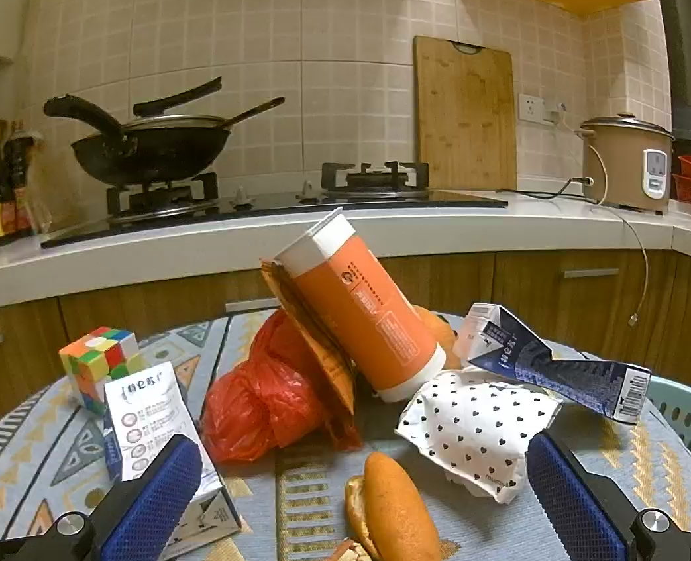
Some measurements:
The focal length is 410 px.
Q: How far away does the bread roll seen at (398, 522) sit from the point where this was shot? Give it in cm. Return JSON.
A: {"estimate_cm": 15.5}
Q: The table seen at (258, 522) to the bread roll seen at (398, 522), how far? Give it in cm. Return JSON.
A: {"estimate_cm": 8.3}
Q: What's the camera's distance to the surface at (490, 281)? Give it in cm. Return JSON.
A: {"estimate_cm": 56.0}
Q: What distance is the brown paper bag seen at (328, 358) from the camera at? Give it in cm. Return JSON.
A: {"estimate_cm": 22.7}
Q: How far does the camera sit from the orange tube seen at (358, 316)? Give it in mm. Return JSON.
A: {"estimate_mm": 227}
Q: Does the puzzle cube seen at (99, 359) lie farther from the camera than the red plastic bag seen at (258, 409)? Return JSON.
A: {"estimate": true}
